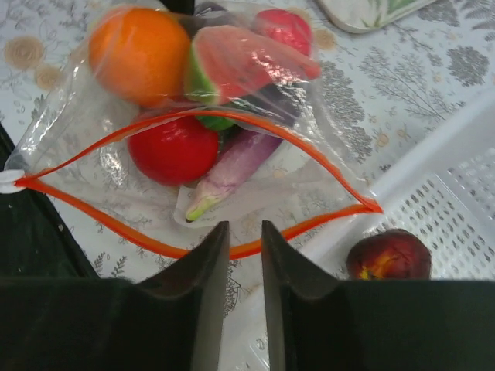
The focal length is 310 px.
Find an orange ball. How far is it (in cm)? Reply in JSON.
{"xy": [138, 45], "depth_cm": 20.5}
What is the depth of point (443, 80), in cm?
37.4
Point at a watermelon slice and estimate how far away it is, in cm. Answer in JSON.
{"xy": [234, 61], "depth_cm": 19.4}
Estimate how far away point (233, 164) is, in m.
0.265
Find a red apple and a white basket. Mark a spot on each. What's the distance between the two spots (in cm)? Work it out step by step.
Red apple: pixel (394, 254), depth ≈ 24.1 cm
White basket: pixel (435, 195), depth ≈ 33.0 cm
Gap in the image plane ≈ 10.0 cm
Depth gap = 33.0 - 24.1 = 8.9 cm
Straight-line distance = sqrt(gap in the image plane^2 + depth gap^2) = sqrt(10.0^2 + 8.9^2) = 13.4 cm
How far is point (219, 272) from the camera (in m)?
0.101
